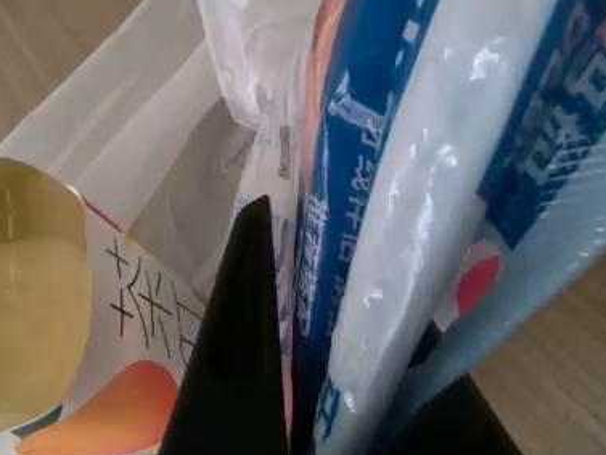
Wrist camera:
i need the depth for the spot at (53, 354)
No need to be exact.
~4 in

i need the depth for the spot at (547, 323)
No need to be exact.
~8 in

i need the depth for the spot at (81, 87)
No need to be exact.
~11 in

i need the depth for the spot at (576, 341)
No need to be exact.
~8 in

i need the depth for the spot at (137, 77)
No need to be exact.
~12 in

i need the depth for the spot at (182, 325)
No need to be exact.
~6 in

